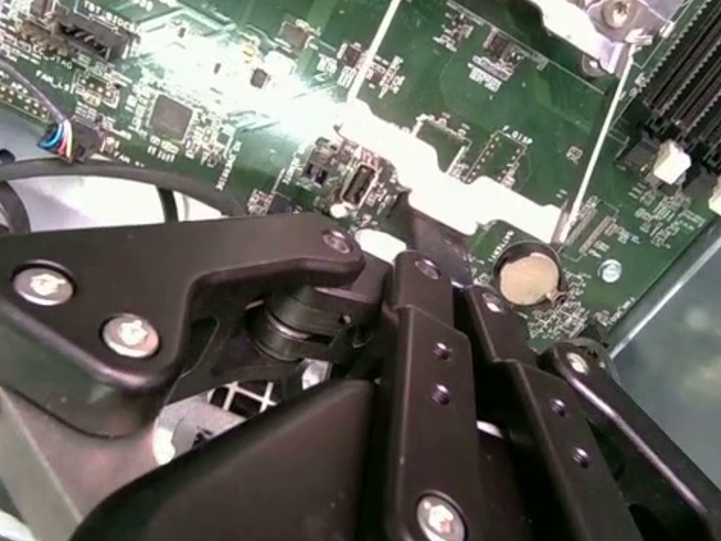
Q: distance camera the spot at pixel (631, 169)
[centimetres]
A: 18.1 centimetres.
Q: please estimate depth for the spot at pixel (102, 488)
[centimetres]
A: 6.5 centimetres.
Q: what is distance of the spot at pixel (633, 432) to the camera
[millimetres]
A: 104 millimetres.
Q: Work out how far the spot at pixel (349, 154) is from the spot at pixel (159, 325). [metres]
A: 0.118 metres.
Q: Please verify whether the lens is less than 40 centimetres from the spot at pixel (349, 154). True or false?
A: True.
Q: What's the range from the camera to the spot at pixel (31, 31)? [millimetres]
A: 172 millimetres.
